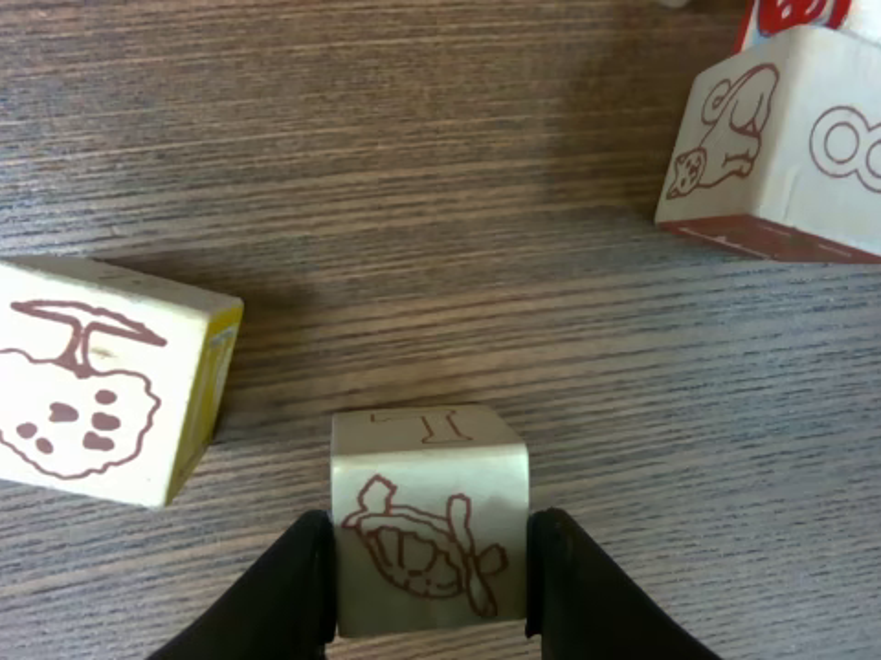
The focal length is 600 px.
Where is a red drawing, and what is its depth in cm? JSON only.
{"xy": [43, 393], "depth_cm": 8.1}
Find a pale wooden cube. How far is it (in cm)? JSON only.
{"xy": [430, 473], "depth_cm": 9.0}
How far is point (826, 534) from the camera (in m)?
0.14
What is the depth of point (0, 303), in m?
0.08
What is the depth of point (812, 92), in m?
0.09
